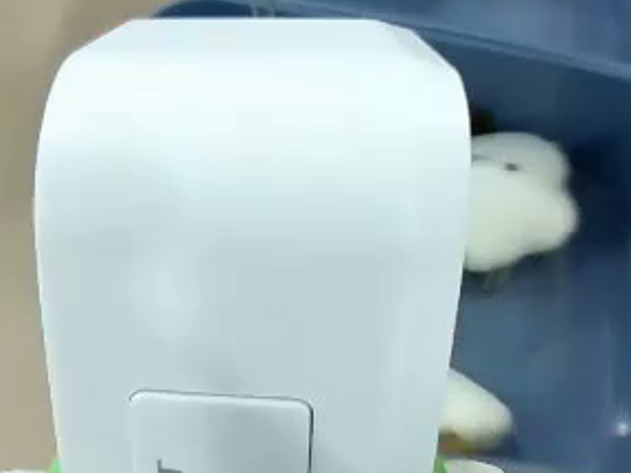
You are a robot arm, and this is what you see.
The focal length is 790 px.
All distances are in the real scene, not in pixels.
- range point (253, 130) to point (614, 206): 15.8 in
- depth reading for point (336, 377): 3.4 in
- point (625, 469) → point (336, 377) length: 12.7 in
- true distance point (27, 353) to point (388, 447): 13.6 in
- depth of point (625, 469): 14.1 in
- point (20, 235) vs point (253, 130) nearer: point (253, 130)
